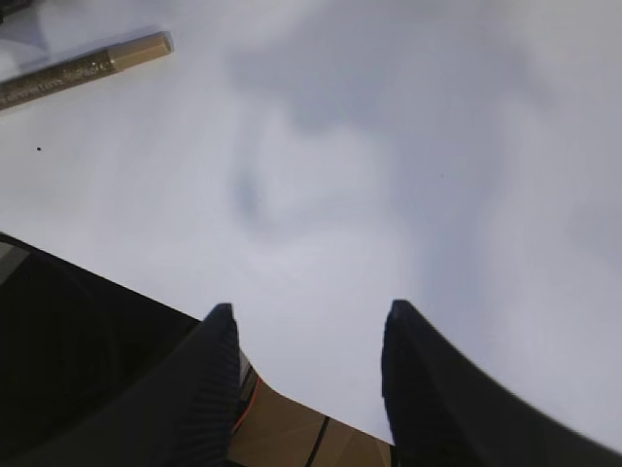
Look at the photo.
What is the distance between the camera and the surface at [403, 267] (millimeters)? 301 millimetres
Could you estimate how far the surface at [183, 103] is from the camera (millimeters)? 284 millimetres
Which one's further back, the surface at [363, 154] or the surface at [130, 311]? The surface at [130, 311]
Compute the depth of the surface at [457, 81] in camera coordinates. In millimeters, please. 278 millimetres
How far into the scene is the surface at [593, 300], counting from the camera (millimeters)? 302 millimetres
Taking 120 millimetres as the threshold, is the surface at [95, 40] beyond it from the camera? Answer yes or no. Yes
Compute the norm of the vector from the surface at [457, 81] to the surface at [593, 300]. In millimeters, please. 162 millimetres
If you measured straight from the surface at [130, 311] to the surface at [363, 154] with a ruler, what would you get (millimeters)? 259 millimetres
